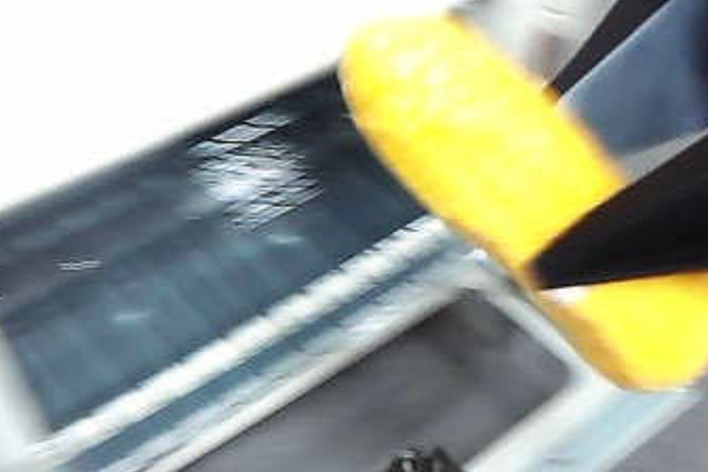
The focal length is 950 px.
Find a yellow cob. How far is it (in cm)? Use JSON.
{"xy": [523, 190], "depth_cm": 19.9}
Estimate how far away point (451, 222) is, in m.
0.21
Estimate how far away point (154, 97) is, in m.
0.37
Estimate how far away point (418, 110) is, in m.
0.20
